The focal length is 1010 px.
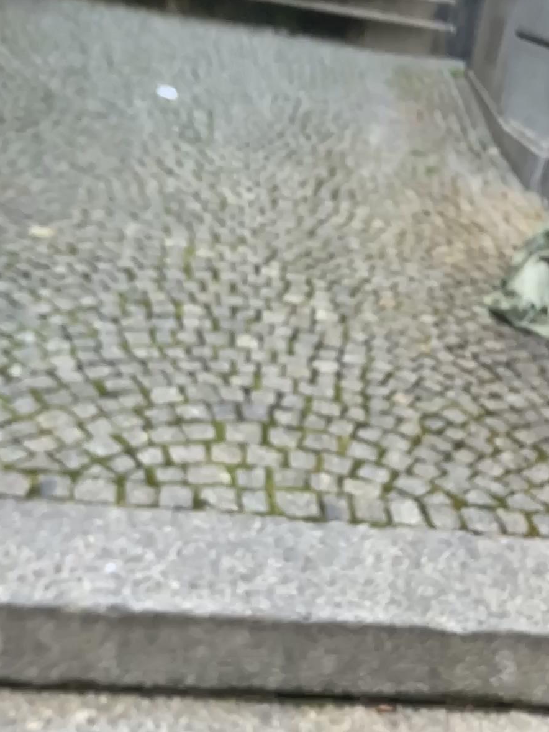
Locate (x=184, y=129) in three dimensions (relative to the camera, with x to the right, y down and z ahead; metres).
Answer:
(-0.31, -0.82, 3.51)

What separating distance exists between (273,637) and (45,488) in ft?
1.45

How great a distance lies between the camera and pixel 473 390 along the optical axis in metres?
2.05

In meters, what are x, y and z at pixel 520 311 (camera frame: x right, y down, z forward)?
(0.59, -0.13, 2.42)

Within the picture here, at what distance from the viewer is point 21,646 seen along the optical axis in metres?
1.31

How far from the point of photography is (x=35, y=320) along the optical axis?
6.82 ft

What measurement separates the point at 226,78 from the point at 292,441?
2633 mm

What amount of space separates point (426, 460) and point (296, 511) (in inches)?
12.0

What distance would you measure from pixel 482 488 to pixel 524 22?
8.50 ft

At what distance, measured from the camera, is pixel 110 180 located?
2940mm

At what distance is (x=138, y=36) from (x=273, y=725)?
3.66 meters

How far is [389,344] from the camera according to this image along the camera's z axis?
7.24 feet

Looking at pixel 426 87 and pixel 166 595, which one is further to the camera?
pixel 426 87

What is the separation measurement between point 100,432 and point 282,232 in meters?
1.23

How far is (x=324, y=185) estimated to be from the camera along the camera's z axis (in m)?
3.21

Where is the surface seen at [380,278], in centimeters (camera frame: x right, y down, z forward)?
(27, -22, 257)

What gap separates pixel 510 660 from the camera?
4.66ft

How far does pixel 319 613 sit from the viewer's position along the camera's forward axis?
1.41 meters

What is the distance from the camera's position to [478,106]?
4306 mm
